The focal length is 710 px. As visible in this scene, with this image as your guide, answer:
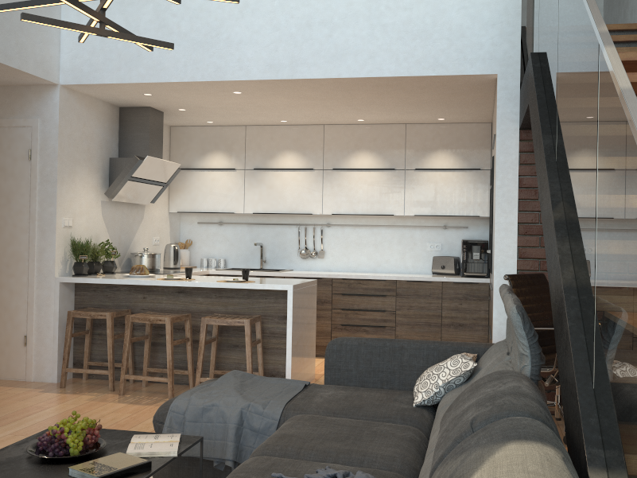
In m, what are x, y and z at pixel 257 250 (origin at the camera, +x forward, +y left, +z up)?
(7.88, 0.68, -0.13)

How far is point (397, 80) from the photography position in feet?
17.3

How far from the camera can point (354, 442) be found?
9.07ft

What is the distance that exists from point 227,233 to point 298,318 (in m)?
2.70

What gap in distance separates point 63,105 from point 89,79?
333mm

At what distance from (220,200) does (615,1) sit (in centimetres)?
496

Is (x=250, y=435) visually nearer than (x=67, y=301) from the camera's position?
Yes

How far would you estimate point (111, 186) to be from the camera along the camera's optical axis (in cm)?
636

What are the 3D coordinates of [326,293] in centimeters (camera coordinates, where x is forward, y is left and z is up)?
(710, -8, -54)

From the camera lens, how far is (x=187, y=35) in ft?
18.1

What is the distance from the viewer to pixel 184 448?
2877 millimetres

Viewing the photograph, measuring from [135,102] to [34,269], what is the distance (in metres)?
1.73

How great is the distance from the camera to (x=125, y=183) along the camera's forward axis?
6.41 metres

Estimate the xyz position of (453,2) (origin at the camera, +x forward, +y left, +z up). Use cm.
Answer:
(504, -98, 170)

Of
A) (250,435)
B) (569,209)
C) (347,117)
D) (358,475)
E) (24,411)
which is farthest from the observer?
(347,117)

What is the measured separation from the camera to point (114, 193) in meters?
6.39

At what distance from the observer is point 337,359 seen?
12.8ft

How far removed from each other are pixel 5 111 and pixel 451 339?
4.46m

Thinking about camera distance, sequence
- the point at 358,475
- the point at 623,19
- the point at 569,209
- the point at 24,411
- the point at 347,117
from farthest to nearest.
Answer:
1. the point at 623,19
2. the point at 347,117
3. the point at 24,411
4. the point at 569,209
5. the point at 358,475

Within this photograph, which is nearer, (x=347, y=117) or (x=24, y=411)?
(x=24, y=411)

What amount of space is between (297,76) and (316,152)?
6.99 feet

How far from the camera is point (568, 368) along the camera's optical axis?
204cm

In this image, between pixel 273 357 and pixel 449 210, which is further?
pixel 449 210
